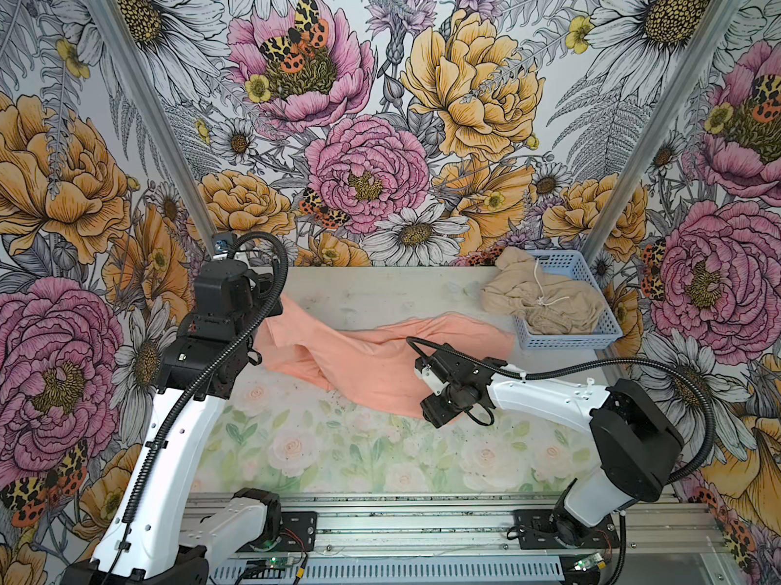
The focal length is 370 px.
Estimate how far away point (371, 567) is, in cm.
71.9
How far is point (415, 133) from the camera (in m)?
0.935
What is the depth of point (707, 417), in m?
0.458
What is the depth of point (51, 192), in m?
0.618
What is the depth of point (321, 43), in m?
0.788
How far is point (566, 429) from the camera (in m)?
0.892
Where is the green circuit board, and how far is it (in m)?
(271, 562), 0.720 m
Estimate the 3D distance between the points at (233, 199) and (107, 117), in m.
0.345
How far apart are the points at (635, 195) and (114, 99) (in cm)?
126.4
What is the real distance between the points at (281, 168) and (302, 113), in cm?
16.6
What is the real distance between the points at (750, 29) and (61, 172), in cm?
126.7
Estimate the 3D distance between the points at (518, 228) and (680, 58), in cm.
51.7
